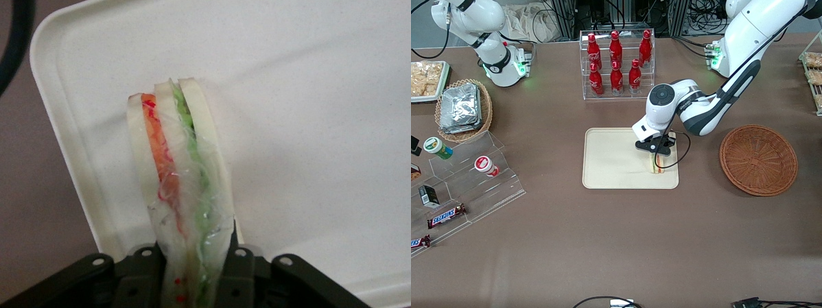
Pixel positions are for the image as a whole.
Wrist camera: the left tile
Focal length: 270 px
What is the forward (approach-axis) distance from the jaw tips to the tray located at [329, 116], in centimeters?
The tray located at [329, 116] is 3.4 cm ahead.

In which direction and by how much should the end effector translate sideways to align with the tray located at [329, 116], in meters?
Probably 0.088 m to the right.

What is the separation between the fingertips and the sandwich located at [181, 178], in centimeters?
Close to 5.2 cm.

